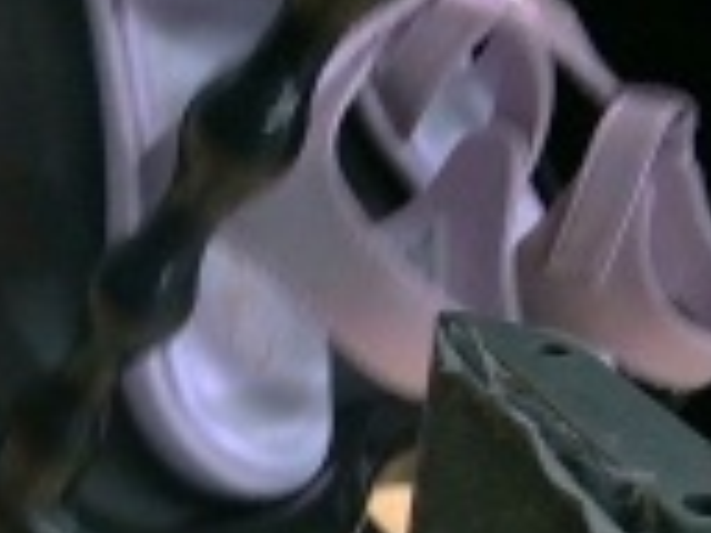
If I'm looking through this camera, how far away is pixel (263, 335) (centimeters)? 24.1 centimeters
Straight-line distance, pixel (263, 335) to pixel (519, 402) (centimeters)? 14.6 centimeters
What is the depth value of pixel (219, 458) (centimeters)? 22.1 centimeters
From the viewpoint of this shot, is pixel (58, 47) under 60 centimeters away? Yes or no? Yes
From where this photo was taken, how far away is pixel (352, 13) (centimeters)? 15.9 centimeters
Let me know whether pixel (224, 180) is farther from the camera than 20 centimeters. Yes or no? No
